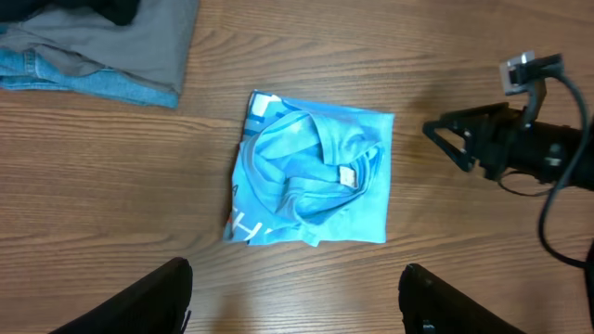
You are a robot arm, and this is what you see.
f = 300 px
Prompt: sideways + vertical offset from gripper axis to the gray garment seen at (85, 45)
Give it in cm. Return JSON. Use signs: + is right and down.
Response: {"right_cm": -23.1, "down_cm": -4.9}

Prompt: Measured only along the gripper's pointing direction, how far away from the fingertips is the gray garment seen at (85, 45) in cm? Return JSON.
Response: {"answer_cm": 27.8}

